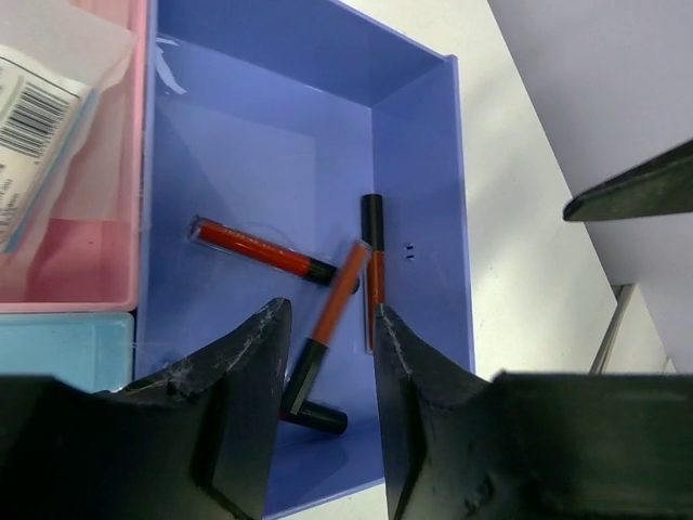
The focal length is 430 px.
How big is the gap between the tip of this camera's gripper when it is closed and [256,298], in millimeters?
92

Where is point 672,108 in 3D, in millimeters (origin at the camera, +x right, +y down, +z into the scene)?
(320, -152, 413)

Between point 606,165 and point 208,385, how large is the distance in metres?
0.528

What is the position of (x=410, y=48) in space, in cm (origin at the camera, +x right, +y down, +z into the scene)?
(3.6, -12.0, 23.5)

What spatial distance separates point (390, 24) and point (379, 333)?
0.982 feet

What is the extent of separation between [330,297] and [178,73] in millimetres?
144

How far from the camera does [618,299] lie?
534 millimetres

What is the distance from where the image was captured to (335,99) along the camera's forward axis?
0.921ft

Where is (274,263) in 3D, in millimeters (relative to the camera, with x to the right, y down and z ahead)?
(-39, 0, 229)

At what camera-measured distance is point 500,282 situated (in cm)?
37.8

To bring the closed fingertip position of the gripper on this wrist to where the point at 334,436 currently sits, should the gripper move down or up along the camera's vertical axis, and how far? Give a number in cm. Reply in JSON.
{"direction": "down", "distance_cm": 8.1}

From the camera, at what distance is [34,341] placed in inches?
6.71

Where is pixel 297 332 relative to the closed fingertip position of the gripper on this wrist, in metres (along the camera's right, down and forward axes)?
(-0.022, 0.022, 0.094)

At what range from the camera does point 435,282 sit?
0.245 meters

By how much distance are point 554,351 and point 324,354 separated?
288 mm

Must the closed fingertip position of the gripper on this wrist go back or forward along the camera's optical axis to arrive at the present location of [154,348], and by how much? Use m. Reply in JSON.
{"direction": "forward", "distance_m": 0.048}

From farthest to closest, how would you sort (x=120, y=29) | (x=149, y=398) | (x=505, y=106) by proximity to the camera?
(x=505, y=106), (x=120, y=29), (x=149, y=398)

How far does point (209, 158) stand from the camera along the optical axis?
22.4 centimetres

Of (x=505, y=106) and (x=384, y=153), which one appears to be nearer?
(x=384, y=153)

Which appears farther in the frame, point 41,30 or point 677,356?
point 677,356

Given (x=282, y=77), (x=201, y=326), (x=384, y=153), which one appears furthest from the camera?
(x=384, y=153)

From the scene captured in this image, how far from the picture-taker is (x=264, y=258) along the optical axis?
22.6 centimetres

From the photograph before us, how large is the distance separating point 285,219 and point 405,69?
117 millimetres

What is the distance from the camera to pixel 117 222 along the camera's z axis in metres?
0.152

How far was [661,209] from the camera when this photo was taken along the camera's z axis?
15.1cm

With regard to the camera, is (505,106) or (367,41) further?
(505,106)

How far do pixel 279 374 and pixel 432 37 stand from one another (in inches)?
13.26
